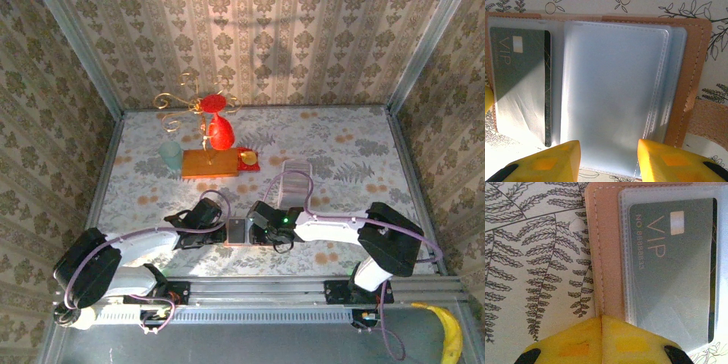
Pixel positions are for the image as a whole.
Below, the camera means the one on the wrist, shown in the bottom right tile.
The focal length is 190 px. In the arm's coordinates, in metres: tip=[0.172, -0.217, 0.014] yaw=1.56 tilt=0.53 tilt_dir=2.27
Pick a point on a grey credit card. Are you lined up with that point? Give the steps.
Grey credit card: pixel (676, 265)
Where the gripper would land: (599, 323)
Offset right in the picture ≈ 0.039 m
Offset up in the picture ≈ 0.027 m
Picture right, in the arm's axes = (cos(yaw), sin(yaw)) = (cos(1.56), sin(1.56)) = (0.011, 1.000)
Picture up, in the arm's axes = (-sin(yaw), cos(yaw)) = (-1.000, 0.011)
Move = offset right · picture right + offset up · picture up = 0.039 · (0.011, 1.000) + 0.027 · (-1.000, 0.011) = (-0.027, 0.039) m
Goal = tip + move = (0.172, -0.217) + (-0.027, 0.039) = (0.145, -0.178) m
Distance to move = √((-0.027)² + 0.039²) = 0.047 m
Lined up (within 0.02 m)? 0.047 ≥ 0.02, so no
